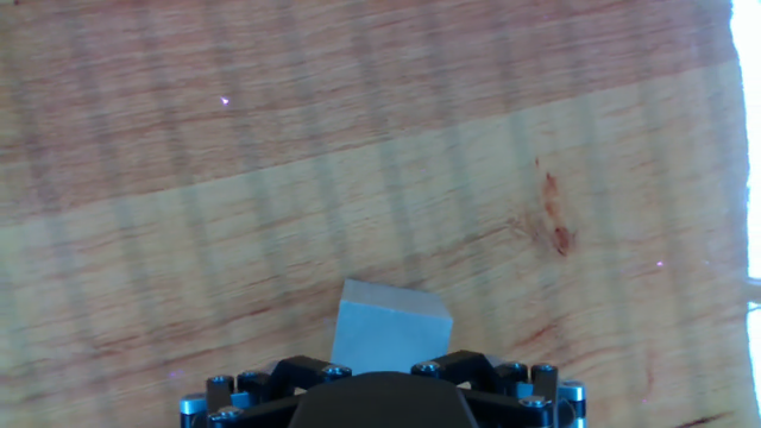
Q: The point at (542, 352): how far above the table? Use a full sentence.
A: The point at (542, 352) is 0 mm above the table.
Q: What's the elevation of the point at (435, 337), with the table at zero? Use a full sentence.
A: Relative to the table, the height of the point at (435, 337) is 98 mm.
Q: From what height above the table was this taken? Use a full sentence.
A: The lens's height over the table is 320 mm.
